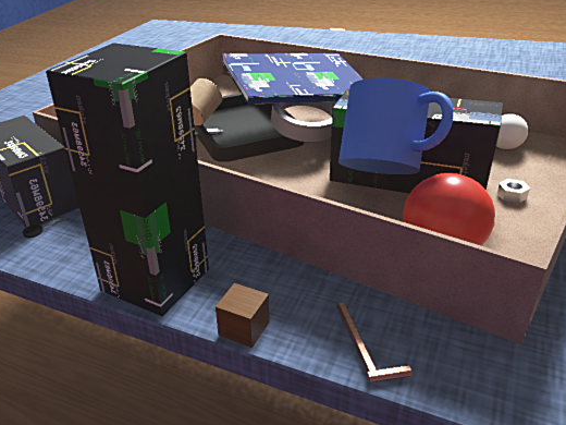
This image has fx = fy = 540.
the box @ column 27, row 169 → the ball @ column 512, row 132 length (millimeters):
565
viewer distance to the ball @ column 512, row 132 (millimeters):
693
the spot at column 448, row 262 camera depth (millimeters):
446
Euclidean distance the book @ column 290, row 76 to the spot at column 307, row 84 (millimeters):
28
